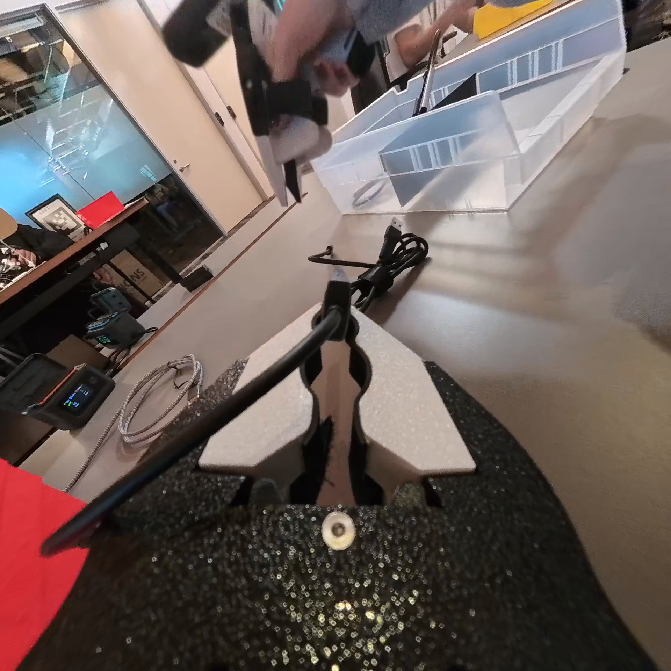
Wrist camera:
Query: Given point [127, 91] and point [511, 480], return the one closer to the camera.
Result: point [511, 480]
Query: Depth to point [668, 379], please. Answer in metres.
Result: 0.131 meters
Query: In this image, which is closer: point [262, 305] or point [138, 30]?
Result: point [262, 305]
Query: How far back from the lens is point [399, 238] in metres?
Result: 0.273 meters
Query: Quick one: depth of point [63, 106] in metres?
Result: 2.768 meters
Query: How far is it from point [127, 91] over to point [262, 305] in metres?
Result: 4.340 meters
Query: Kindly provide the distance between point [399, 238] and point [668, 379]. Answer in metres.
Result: 0.205 meters
